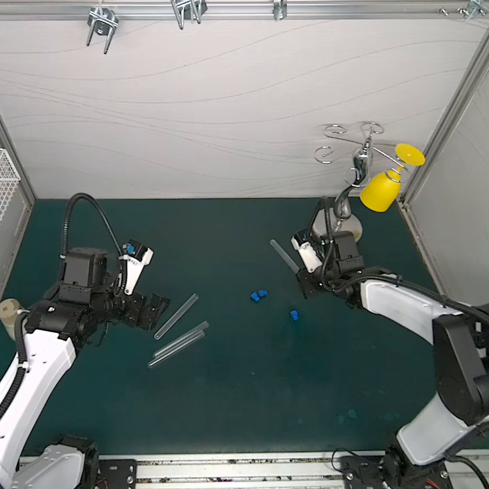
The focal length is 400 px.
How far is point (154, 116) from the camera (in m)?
1.054
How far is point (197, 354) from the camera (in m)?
0.914
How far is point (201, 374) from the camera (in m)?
0.892
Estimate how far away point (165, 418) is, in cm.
83.2
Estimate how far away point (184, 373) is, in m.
0.896
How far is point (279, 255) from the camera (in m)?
1.018
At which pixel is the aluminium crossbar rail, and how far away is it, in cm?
(430, 7), 83.0 cm
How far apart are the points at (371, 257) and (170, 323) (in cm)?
57.8
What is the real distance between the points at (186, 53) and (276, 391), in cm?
78.9
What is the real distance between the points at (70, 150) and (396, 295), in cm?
91.7
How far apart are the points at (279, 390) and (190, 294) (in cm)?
30.5
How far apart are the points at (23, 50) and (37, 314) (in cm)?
67.0
